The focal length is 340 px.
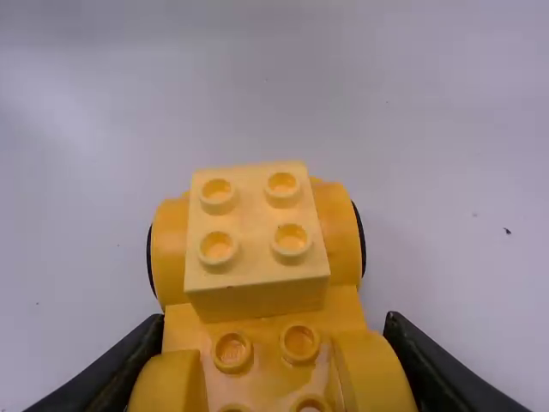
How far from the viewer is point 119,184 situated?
14.3 centimetres

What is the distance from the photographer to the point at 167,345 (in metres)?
0.078

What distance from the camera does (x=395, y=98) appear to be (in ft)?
0.558

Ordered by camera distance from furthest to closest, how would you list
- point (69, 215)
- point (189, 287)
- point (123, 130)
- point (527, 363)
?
point (123, 130), point (69, 215), point (527, 363), point (189, 287)

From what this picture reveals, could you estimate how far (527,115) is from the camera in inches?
6.22

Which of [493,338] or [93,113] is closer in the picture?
[493,338]

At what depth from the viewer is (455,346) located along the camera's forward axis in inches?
3.85

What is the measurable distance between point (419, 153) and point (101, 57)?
19.7 centimetres

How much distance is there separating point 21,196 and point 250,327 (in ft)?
0.408

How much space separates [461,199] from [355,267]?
0.229 ft

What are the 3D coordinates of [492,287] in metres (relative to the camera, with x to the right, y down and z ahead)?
(0.070, 0.025, 0.108)

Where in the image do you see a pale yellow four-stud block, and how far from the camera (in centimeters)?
(256, 225), 7.8 centimeters

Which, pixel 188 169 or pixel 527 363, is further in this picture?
pixel 188 169

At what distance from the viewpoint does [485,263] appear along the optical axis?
4.46 inches

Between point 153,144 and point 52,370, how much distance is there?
98mm

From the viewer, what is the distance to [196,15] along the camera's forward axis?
0.239 meters

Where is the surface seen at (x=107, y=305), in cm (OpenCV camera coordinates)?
(-5.5, 3.2, 11.0)

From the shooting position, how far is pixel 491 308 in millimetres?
104
